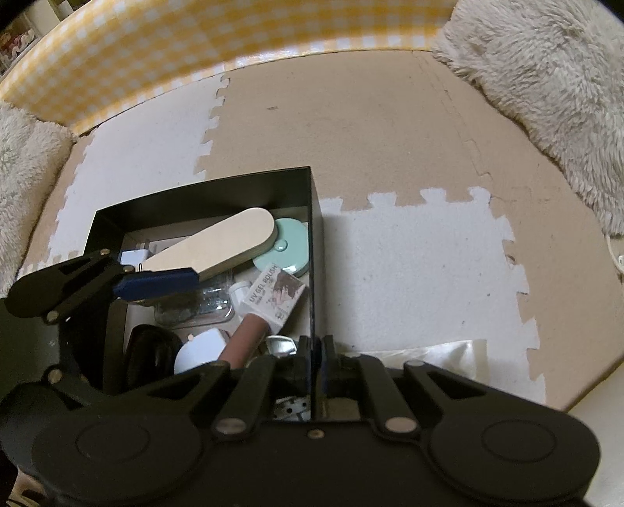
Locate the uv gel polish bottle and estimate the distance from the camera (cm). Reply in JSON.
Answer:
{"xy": [269, 304], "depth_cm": 18.3}

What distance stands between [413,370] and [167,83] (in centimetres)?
53.1

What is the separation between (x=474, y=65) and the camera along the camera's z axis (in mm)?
255

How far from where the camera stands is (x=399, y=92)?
0.965 feet

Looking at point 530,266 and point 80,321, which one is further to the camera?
point 530,266

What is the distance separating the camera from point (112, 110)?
0.380 meters

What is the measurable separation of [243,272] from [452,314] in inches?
6.52

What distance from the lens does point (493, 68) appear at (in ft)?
0.748

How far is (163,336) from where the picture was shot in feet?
0.651

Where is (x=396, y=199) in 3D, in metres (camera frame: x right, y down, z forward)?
(0.066, -0.062, 0.241)

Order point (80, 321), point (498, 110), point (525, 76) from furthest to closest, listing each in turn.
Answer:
point (498, 110)
point (525, 76)
point (80, 321)

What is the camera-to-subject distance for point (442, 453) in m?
0.043

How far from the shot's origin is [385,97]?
292 millimetres

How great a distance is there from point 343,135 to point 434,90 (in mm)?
148

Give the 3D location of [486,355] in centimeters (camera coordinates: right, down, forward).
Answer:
(12.5, 6.4, 18.5)

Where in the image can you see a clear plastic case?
(194, 307)

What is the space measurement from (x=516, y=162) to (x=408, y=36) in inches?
10.30

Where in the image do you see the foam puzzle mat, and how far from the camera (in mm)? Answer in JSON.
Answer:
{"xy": [410, 273], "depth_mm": 216}

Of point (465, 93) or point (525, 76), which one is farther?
point (465, 93)

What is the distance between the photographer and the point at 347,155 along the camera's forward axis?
26.5 centimetres
